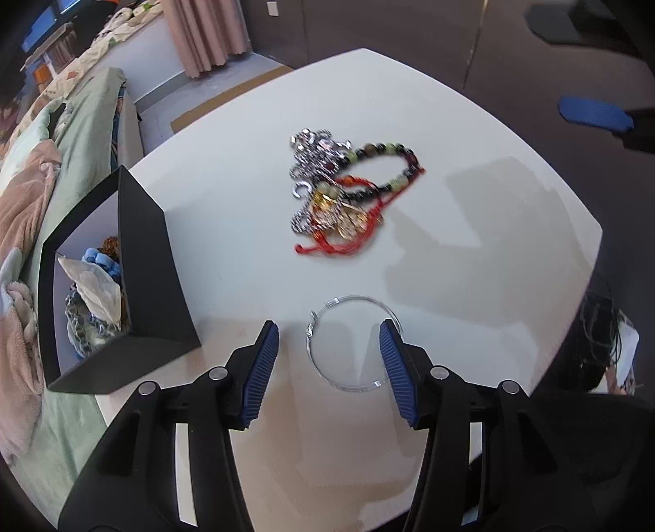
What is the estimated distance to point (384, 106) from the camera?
7.87 inches

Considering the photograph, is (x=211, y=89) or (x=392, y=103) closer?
(x=392, y=103)

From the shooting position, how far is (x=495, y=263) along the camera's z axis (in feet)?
0.46

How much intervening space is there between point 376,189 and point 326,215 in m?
0.04

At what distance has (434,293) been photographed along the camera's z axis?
13.6 centimetres

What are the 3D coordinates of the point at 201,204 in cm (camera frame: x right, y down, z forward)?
(-9.6, -4.5, 17.1)

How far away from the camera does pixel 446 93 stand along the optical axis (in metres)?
0.20

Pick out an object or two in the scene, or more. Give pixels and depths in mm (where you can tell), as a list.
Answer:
- thin silver wire bangle [348,344]
- open black box [135,262]: 102 mm
- white table [491,229]: 148 mm

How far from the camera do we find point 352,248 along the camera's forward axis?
0.15m

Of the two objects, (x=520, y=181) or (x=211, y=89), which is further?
(x=211, y=89)

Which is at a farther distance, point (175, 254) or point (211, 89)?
point (211, 89)

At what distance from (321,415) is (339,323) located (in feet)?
0.17

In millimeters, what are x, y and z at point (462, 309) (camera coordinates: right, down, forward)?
(79, 28, 131)

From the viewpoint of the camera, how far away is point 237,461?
10.4 centimetres

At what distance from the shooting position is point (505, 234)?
14.6 centimetres

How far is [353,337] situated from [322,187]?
0.307 ft

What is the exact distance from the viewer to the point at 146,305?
0.316ft

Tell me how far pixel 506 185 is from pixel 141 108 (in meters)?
1.84
